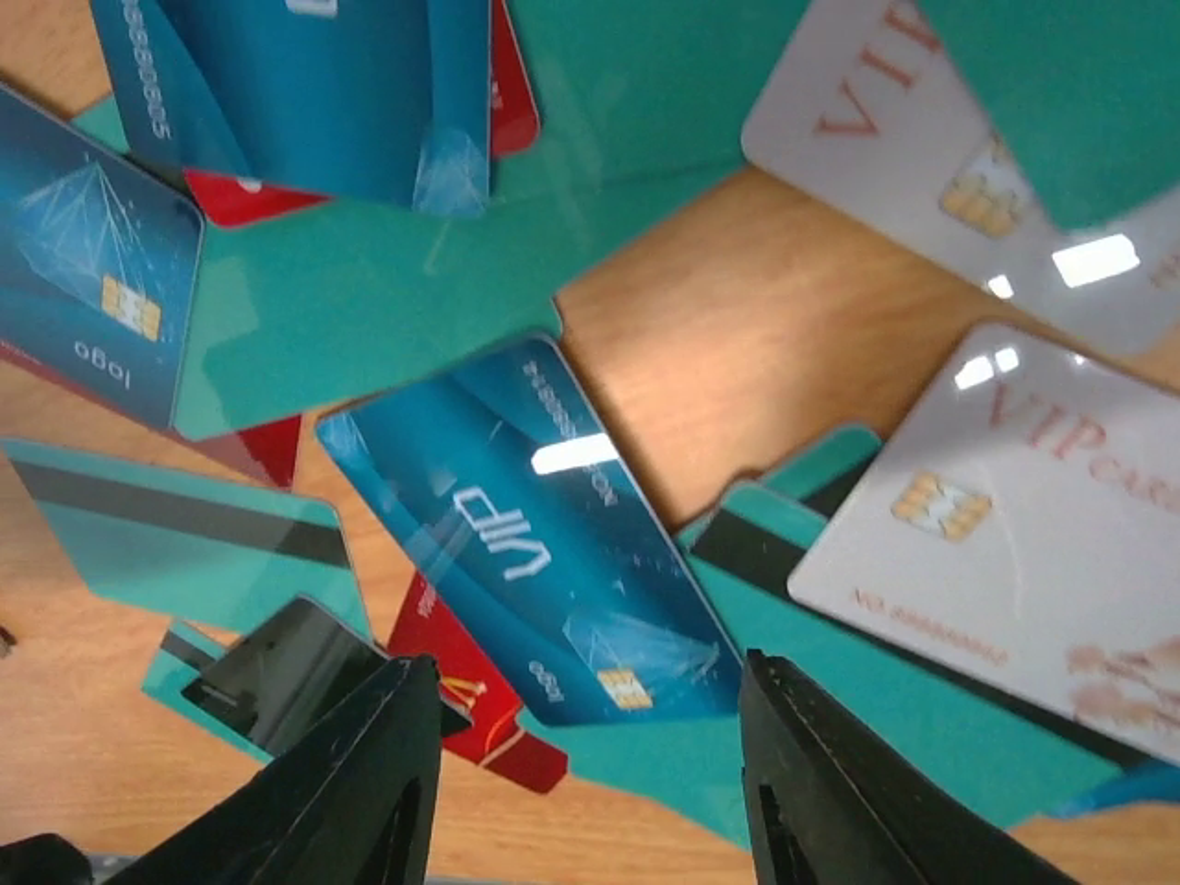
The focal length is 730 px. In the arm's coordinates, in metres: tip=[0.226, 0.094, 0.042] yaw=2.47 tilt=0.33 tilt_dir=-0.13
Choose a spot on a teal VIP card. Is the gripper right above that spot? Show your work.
Teal VIP card: at (334, 303)
Going straight down, the gripper lands at: (646, 529)
Offset right in the picture ≈ -0.052 m
Offset up in the picture ≈ 0.034 m
Picture right, in the arm's axes = (cos(yaw), sin(yaw)) = (cos(2.47), sin(2.47)) = (-0.783, 0.622)
Picture up, in the arm's axes = (-sin(yaw), cos(yaw)) = (-0.622, -0.783)
Move = offset right × picture right + offset up × picture up = -0.052 × (-0.783, 0.622) + 0.034 × (-0.622, -0.783) = (0.020, -0.059) m
Target = tip + move = (0.226, 0.094) + (0.020, -0.059) = (0.246, 0.035) m
Length of the move = √(0.020² + (-0.059)²) = 0.062 m
Lined up (within 0.02 m)? 0.062 ≥ 0.02, so no
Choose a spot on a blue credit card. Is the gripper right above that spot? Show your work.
Blue credit card: at (485, 461)
Going straight down, the gripper lands at: (646, 529)
Offset right in the picture ≈ -0.028 m
Offset up in the picture ≈ 0.008 m
Picture right, in the arm's axes = (cos(yaw), sin(yaw)) = (cos(2.47), sin(2.47)) = (-0.783, 0.622)
Picture up, in the arm's axes = (-sin(yaw), cos(yaw)) = (-0.622, -0.783)
Move = offset right × picture right + offset up × picture up = -0.028 × (-0.783, 0.622) + 0.008 × (-0.622, -0.783) = (0.017, -0.024) m
Target = tip + move = (0.226, 0.094) + (0.017, -0.024) = (0.243, 0.070) m
Length of the move = √(0.017² + (-0.024)²) = 0.029 m
Lined up (within 0.02 m)? 0.029 ≥ 0.02, so no
